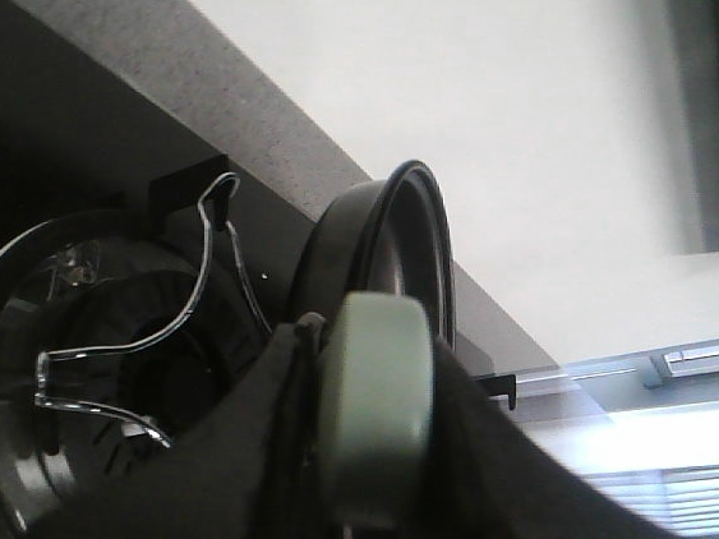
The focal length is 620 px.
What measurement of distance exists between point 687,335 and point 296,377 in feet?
3.600

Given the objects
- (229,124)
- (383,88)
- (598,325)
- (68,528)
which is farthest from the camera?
(598,325)

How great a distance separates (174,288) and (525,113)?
347 millimetres

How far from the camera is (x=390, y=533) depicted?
0.111 m

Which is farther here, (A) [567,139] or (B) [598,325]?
(B) [598,325]

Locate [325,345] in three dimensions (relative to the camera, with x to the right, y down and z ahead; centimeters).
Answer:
(-0.7, 1.5, 12.1)

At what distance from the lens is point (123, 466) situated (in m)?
0.237

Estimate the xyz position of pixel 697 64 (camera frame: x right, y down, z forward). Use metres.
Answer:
(0.252, -0.153, 0.461)

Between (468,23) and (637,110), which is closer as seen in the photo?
(468,23)

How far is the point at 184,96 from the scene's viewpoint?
0.384 m

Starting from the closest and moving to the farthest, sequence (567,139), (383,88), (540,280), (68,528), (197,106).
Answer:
(68,528)
(197,106)
(383,88)
(567,139)
(540,280)

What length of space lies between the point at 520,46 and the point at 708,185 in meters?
0.299

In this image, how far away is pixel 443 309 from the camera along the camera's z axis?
275mm

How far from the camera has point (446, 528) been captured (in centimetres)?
8.3

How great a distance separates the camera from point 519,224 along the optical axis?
0.699m

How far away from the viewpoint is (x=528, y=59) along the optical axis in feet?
1.496

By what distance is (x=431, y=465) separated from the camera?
9.4cm

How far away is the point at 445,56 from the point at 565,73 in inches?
3.76

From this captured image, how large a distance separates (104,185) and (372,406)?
25.9 centimetres

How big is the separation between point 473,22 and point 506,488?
40.5 centimetres

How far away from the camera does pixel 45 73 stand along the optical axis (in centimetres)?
29.4

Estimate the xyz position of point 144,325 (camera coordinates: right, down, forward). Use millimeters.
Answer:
(-91, 23, 269)

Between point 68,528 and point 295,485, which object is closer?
point 68,528
